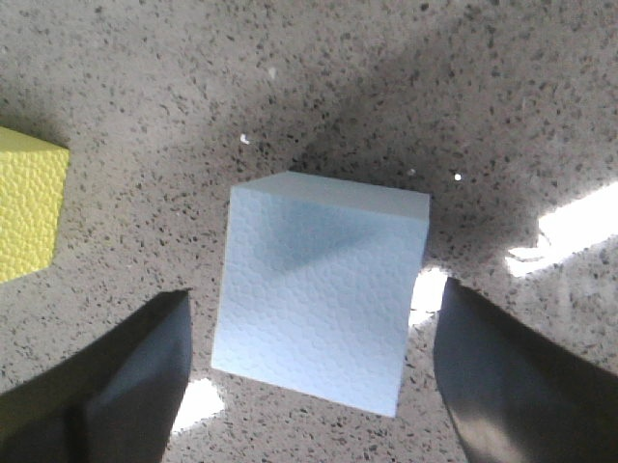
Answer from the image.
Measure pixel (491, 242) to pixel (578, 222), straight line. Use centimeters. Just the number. 3.1
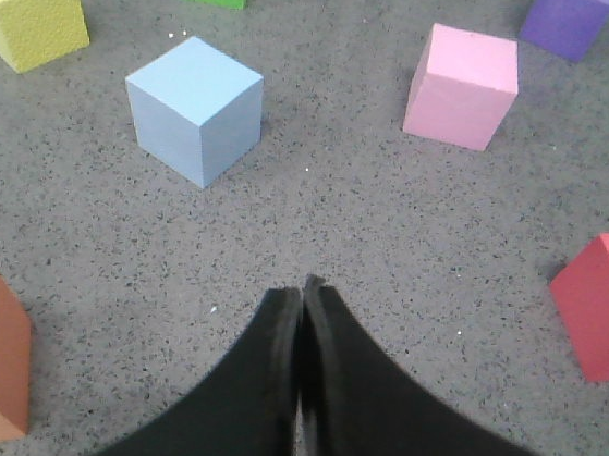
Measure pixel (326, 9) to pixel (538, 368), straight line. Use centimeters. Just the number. 35.0
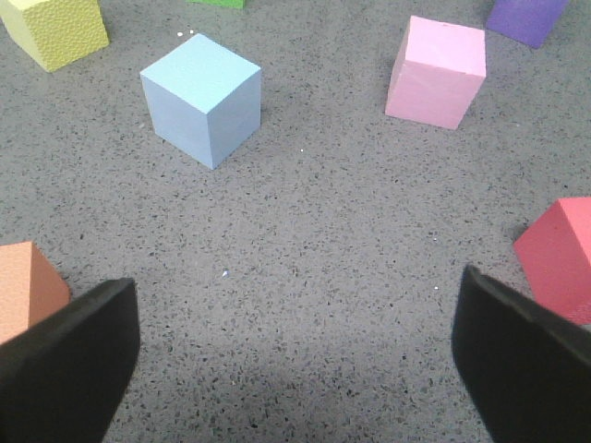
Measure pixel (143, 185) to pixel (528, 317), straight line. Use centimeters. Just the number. 29.9
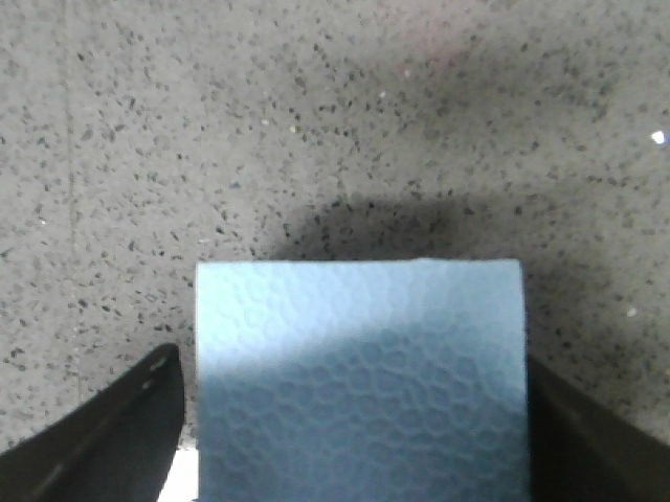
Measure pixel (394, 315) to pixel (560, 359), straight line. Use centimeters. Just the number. 8.3
